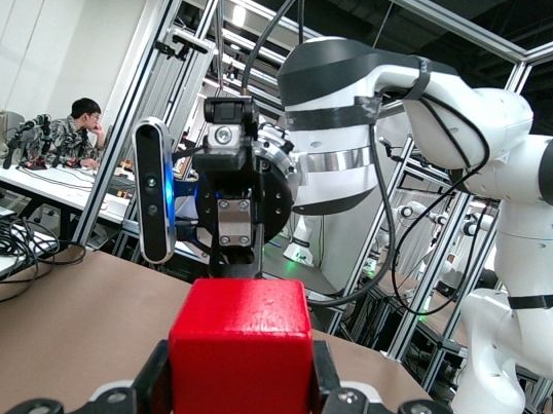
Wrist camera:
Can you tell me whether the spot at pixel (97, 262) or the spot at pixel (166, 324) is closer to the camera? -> The spot at pixel (166, 324) is closer to the camera.
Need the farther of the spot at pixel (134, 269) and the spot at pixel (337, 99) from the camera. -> I'd go with the spot at pixel (134, 269).
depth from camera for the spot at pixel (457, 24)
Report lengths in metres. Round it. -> It's about 1.32 m away.
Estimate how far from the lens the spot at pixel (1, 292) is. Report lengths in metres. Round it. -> Depth: 0.85 m.
